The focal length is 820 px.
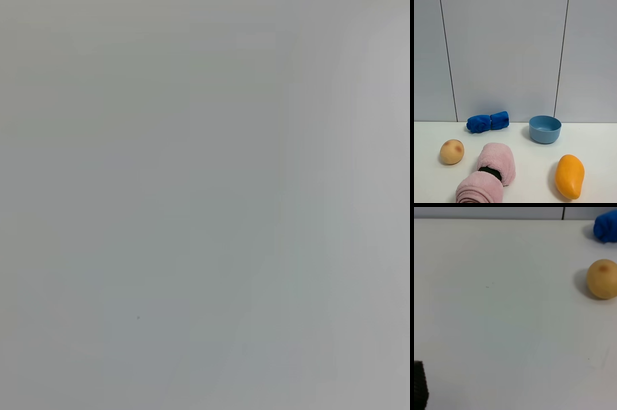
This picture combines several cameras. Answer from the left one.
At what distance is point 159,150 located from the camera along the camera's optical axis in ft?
1.682

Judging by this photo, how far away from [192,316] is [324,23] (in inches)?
10.29

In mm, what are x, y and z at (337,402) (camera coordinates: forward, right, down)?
(401, 65, 97)

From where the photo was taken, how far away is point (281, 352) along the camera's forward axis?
16.49 inches

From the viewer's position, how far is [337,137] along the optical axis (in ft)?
1.701

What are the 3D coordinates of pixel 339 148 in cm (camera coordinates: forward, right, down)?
(51.2, 8.4, -3.5)

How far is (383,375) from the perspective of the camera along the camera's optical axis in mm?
411

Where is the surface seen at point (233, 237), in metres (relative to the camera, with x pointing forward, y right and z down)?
(0.468, 0.016, 0.018)

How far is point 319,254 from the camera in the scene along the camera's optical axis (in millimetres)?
460

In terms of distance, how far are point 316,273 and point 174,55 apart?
0.203 m

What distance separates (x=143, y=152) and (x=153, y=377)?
15.7cm

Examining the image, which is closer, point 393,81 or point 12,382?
point 12,382

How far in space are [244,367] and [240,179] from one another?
128 millimetres

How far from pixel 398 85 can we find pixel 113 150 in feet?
0.636

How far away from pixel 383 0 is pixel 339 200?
0.197m

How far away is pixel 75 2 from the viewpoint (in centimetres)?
61.0

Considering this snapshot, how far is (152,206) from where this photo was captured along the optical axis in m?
0.483

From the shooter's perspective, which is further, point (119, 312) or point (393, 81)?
point (393, 81)

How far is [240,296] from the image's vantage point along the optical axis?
44.2cm

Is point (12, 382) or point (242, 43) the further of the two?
point (242, 43)

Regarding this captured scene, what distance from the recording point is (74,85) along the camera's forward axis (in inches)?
21.72
